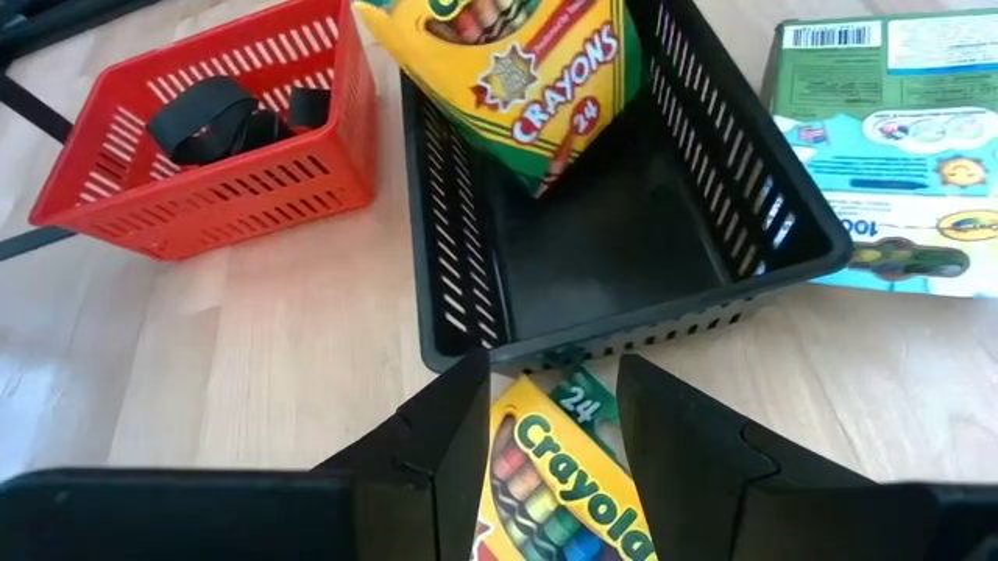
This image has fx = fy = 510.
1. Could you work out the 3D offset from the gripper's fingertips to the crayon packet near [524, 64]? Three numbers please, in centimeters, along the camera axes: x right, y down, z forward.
-0.2, -9.9, 7.2
